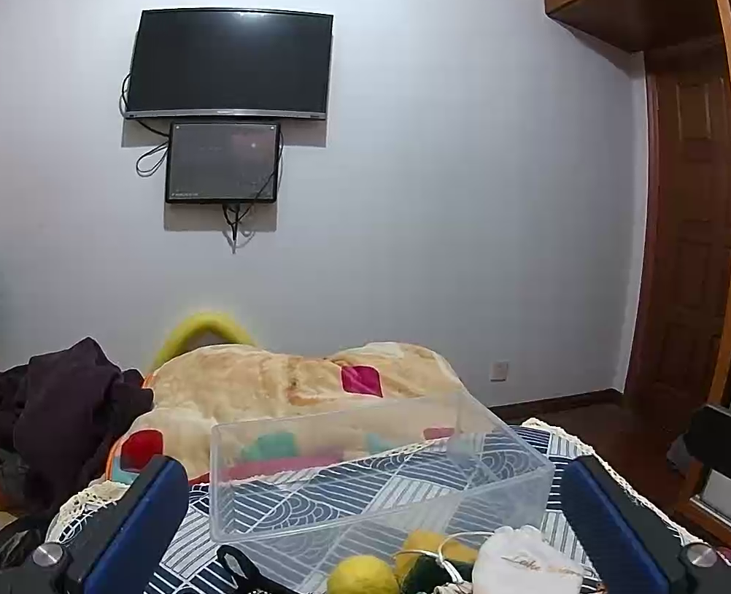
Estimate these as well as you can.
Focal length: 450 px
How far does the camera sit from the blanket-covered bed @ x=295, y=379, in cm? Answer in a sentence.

The distance from the camera to the blanket-covered bed @ x=295, y=379 is 87 cm.

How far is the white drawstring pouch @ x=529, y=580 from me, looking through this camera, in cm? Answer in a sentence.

The distance between the lens and the white drawstring pouch @ x=529, y=580 is 21 cm.

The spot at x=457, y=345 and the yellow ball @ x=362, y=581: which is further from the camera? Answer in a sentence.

Comparing how far the spot at x=457, y=345 and the yellow ball @ x=362, y=581 are from the camera, the farther is the spot at x=457, y=345.

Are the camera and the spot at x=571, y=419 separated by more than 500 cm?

no

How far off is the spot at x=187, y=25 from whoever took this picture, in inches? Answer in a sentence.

From the viewpoint of this photo, the spot at x=187, y=25 is 51 in away.

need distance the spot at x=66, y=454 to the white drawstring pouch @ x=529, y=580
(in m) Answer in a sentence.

The straight-line distance between the spot at x=66, y=454 and the white drawstring pouch @ x=529, y=580 is 0.70 m.

